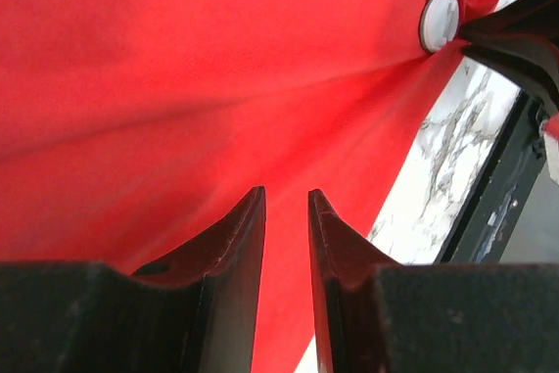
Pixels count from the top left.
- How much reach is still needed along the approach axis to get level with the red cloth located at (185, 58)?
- 1.2 in
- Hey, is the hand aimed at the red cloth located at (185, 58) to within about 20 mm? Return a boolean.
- false
